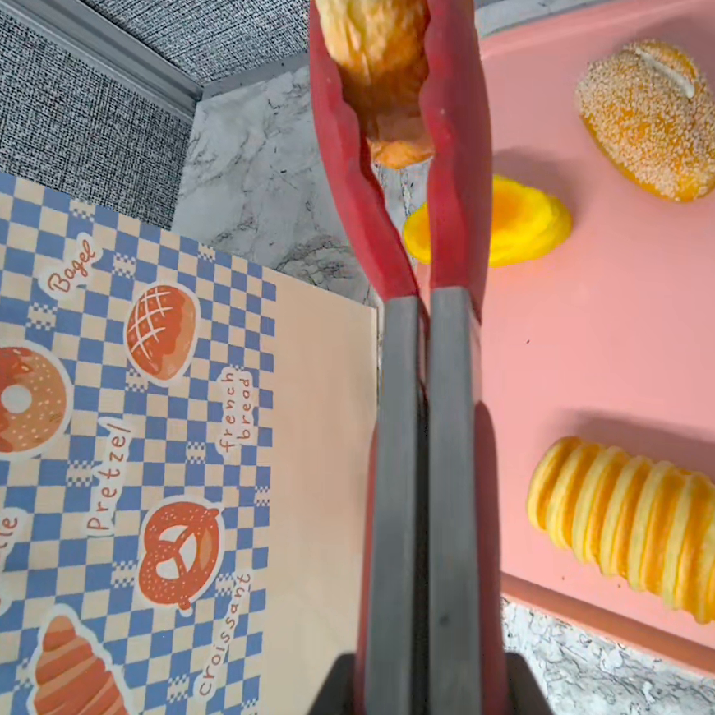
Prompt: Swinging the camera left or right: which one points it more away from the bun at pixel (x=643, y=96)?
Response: Left

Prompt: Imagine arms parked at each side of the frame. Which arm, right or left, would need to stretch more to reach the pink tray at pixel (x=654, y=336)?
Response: Left

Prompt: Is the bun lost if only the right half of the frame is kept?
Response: No

